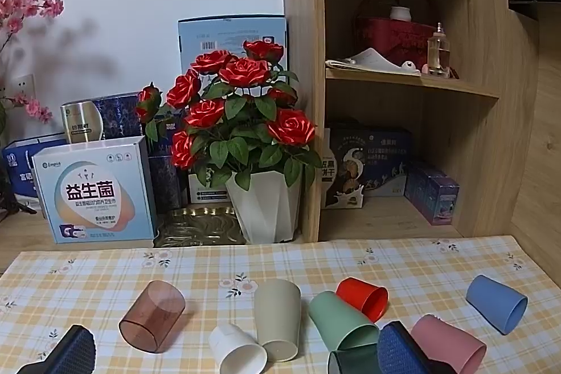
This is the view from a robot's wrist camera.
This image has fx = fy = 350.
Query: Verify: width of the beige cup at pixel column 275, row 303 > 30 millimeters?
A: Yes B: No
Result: A
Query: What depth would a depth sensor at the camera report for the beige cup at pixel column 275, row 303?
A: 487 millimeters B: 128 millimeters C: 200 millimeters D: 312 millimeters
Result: A
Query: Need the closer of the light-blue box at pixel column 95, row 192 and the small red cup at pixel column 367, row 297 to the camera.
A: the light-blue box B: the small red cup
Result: B
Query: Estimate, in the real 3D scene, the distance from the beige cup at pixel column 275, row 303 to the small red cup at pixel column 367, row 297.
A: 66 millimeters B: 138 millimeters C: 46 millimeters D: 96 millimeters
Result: B
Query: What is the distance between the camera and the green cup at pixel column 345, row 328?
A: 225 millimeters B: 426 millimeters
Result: B
